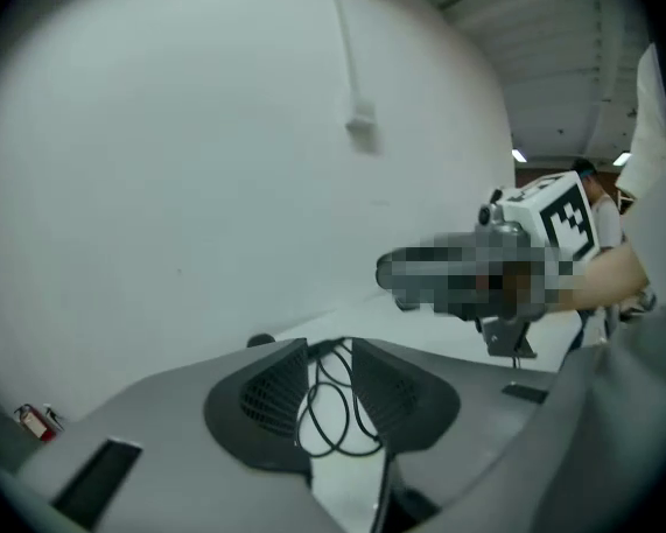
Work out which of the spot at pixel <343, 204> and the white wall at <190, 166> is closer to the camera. The white wall at <190, 166>.
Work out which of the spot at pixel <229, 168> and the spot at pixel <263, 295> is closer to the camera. The spot at pixel <229, 168>.
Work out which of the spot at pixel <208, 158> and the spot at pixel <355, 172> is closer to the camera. The spot at pixel <208, 158>.
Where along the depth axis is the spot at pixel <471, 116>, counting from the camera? It's about 617 millimeters away.
